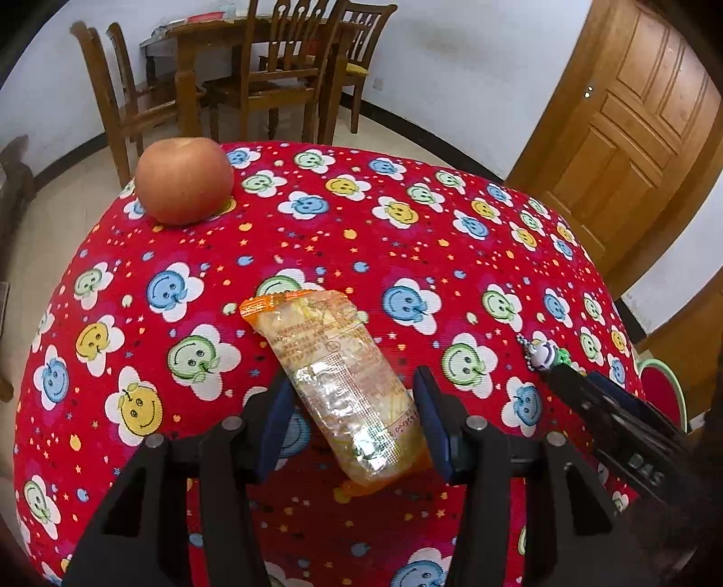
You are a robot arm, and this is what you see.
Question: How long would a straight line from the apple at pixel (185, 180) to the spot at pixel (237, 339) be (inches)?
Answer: Looks like 4.3 in.

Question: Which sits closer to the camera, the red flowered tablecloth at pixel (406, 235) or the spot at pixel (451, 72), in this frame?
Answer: Closer: the red flowered tablecloth at pixel (406, 235)

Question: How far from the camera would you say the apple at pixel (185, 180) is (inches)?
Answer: 5.6 in or so.

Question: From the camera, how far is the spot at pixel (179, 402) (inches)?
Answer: 4.2 in or so.

